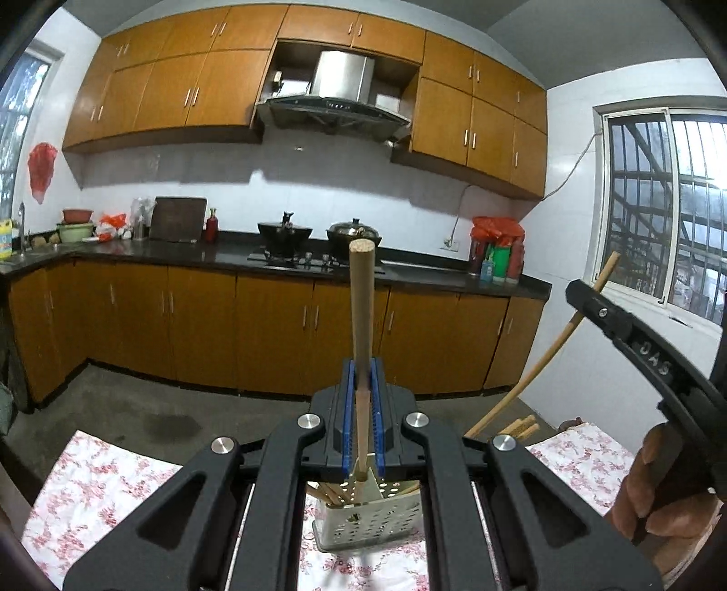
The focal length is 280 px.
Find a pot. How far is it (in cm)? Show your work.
Position in the image: (341, 232)
Edges: (329, 248), (371, 227)
Size in pixels = sqrt((371 - 329)**2 + (248 - 227)**2) = 47 px
Real size ~ 27.0 cm
Distance from the camera = focal length * real size / size in pixels = 280 * 27.0 / 47 = 160.9 cm
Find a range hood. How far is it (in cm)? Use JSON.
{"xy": [336, 107], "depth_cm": 124.1}
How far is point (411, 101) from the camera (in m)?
1.441
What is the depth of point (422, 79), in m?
1.328
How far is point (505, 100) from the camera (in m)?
1.445
